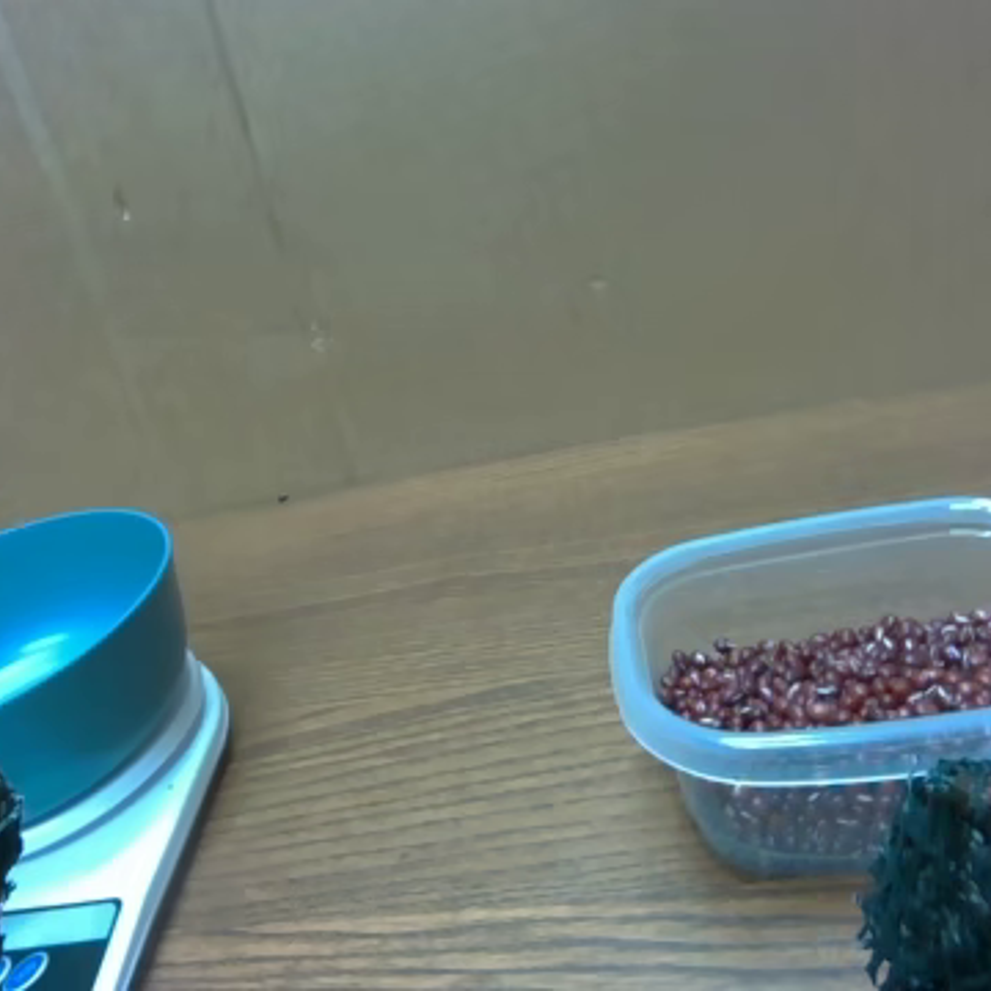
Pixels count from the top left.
How should the gripper move sideways to line up with the white scale at (108, 849): to the left or to the right?
Left

Considering only straight-line distance, is the blue bowl at (4, 659) within 0.66 metres of the gripper's fingertips? True or false?
True

The blue bowl at (4, 659) is the goal: which vertical direction on screen gets the white scale at (108, 849) there?
Up

